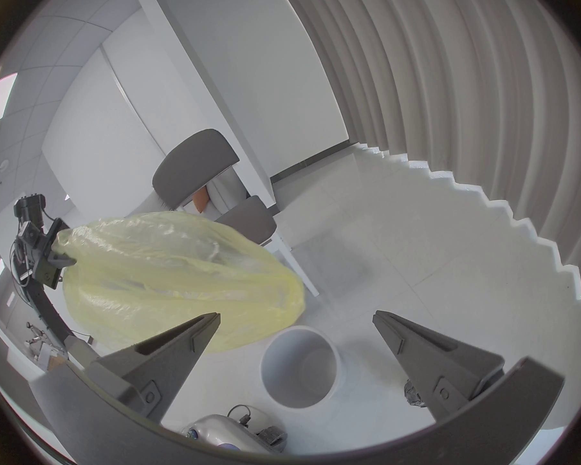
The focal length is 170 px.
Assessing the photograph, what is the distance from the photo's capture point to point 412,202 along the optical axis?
0.86 metres

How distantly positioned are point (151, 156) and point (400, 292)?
104.83 inches

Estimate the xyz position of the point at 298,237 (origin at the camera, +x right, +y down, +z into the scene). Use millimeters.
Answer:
(50, 36, 1102)

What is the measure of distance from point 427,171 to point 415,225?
1.960 feet

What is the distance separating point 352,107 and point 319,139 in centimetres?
53.7

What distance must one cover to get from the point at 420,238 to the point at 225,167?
964 mm

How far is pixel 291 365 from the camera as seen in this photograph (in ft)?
1.62

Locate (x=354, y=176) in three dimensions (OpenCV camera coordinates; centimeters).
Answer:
(55.4, -48.7, 135.5)

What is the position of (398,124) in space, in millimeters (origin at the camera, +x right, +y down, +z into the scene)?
(862, -868, 1048)

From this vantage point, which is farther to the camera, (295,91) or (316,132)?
(316,132)

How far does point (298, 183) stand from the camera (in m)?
1.73

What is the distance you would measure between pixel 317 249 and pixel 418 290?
1.827 feet

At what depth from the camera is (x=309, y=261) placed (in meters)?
0.91

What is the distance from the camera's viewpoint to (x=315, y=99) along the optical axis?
157.6cm

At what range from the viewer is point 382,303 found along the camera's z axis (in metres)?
0.58

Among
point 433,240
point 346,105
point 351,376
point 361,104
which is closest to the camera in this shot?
point 351,376

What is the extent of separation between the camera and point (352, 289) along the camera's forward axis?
68.6cm

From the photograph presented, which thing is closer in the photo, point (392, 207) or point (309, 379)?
point (309, 379)

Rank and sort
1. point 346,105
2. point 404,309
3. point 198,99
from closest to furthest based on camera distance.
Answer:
point 404,309
point 198,99
point 346,105

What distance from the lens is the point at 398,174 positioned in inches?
43.44

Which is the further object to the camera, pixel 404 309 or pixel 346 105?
pixel 346 105

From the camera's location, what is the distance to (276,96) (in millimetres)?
1507

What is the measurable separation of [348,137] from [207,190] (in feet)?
5.78
